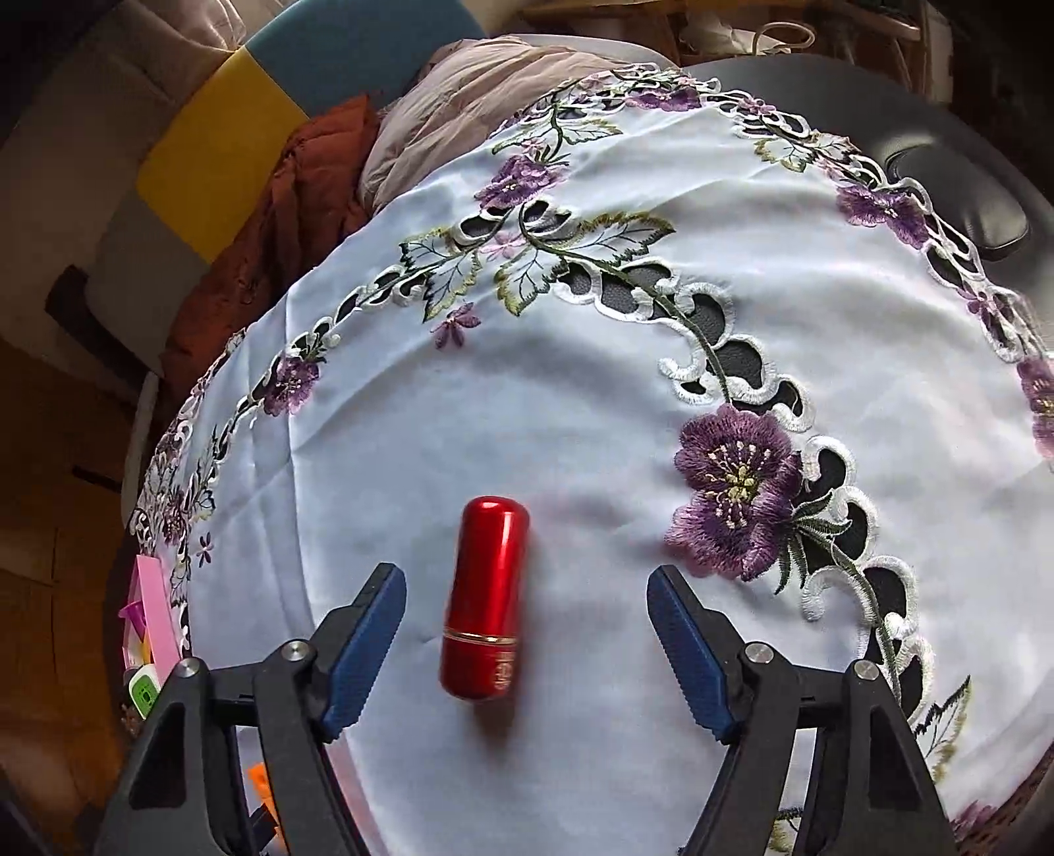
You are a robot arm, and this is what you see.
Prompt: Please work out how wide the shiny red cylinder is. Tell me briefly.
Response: About 22 mm.

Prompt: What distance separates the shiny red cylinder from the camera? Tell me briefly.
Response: Roughly 120 mm from the viewpoint.

